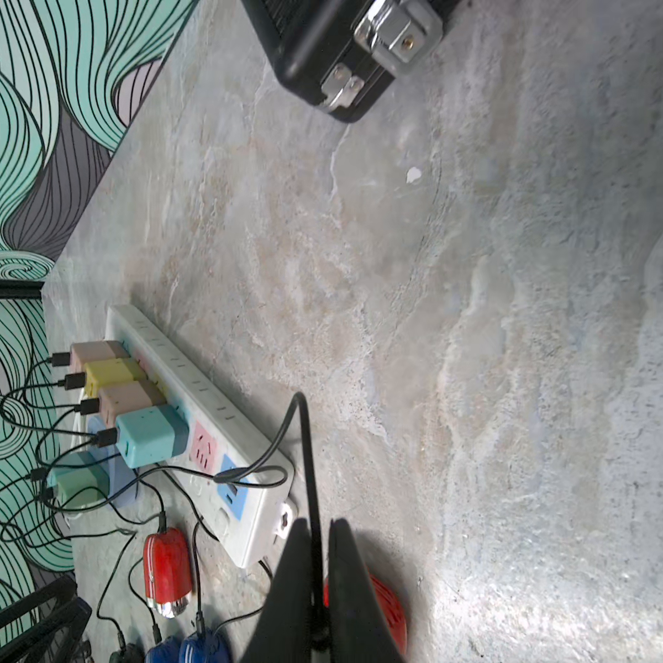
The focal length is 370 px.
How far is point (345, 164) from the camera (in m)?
0.233
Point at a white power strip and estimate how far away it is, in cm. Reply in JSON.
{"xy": [249, 516], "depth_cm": 25.7}
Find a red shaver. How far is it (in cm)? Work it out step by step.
Location: (168, 569)
Edges: (144, 575), (190, 570)
Apparent span = sqrt((190 - 144)**2 + (575 - 570)**2) = 46 px
Actual span ~ 4.5 cm
Depth = focal length * actual span / apparent span = 370 * 4.5 / 46 = 36.2 cm
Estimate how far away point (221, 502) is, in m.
0.278
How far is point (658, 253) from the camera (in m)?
0.137
